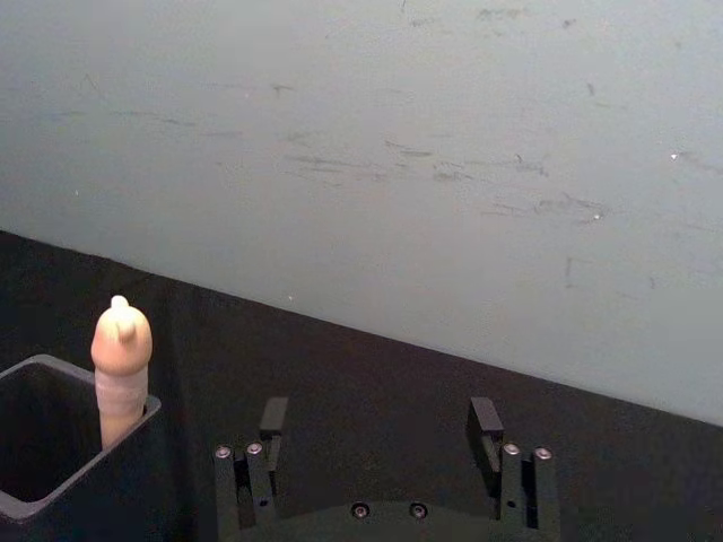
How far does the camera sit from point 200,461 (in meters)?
0.31

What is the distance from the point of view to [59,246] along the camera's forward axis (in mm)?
550

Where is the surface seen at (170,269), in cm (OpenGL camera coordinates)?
(-22.0, 0.2, -51.7)

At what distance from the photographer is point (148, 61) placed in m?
0.43

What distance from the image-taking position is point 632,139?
0.32 metres

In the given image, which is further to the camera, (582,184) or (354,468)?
(582,184)

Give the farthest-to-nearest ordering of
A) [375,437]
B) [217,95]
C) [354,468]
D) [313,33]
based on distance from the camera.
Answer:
[217,95] → [313,33] → [375,437] → [354,468]

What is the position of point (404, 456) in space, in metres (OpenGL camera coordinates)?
(0.033, -0.135, -0.322)

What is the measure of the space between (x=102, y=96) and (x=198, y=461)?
1.258 feet

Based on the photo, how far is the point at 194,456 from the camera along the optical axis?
311 mm

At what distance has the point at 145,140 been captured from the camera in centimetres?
46.3

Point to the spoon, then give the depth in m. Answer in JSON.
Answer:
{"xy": [120, 366], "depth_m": 0.138}

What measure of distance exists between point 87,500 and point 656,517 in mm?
332

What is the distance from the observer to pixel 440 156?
0.37m

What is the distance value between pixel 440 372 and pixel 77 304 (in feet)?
1.19

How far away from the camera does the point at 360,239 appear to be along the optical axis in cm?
42.1

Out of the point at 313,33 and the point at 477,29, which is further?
the point at 313,33

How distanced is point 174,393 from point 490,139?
323 millimetres
